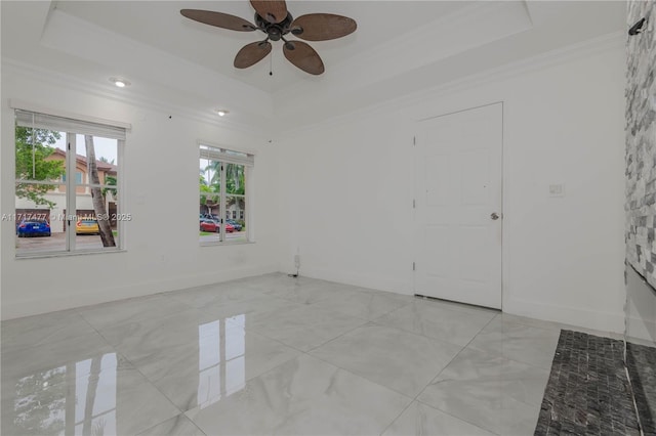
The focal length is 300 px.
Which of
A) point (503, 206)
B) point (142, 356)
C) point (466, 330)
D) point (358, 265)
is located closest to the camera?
point (142, 356)

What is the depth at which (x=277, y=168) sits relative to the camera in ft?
18.4

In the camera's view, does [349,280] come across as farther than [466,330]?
Yes

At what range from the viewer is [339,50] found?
140 inches

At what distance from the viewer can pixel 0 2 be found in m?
2.30

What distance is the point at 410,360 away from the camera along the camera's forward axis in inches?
84.4

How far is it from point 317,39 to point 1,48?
2.99 metres

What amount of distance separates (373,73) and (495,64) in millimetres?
1278

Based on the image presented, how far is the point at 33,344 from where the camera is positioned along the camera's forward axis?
2.43 meters

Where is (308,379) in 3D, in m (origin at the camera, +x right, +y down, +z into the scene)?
(-0.12, 1.01, 1.89)

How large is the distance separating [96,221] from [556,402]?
4.74 metres

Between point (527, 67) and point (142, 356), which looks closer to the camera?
point (142, 356)

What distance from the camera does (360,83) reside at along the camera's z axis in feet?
12.0

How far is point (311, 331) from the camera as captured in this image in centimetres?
271

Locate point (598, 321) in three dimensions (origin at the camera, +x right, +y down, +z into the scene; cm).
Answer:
(240, 93, 270)

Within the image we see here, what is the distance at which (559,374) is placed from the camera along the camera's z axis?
1938mm

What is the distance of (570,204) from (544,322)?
1151mm

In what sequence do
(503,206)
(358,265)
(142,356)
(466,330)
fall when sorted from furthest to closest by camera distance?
1. (358,265)
2. (503,206)
3. (466,330)
4. (142,356)

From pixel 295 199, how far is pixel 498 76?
343cm

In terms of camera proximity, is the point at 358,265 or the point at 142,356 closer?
the point at 142,356

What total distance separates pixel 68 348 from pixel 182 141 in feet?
9.61

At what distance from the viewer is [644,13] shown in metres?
1.07

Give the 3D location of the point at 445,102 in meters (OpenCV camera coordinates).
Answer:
(1.41, -1.39, 3.65)
